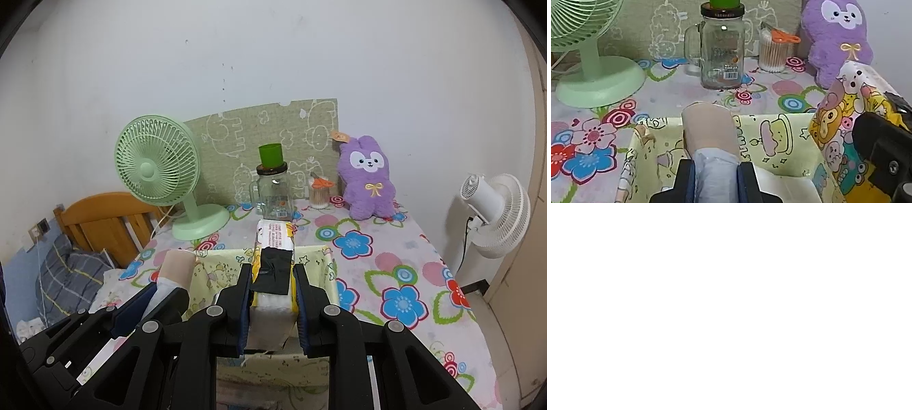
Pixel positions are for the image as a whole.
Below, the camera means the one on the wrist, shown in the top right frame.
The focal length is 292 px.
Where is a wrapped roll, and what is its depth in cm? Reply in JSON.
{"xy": [712, 189], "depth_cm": 10.3}
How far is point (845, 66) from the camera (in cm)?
14.2
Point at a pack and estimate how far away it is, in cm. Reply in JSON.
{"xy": [847, 137], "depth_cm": 13.1}
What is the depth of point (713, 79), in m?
0.493
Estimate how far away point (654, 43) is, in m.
0.606
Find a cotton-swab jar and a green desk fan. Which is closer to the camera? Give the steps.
Cotton-swab jar: at (774, 49), depth ≈ 53.8 cm
Green desk fan: at (558, 0), depth ≈ 32.3 cm
Compare the depths: 32.3 < 53.8
Closer to the camera: green desk fan
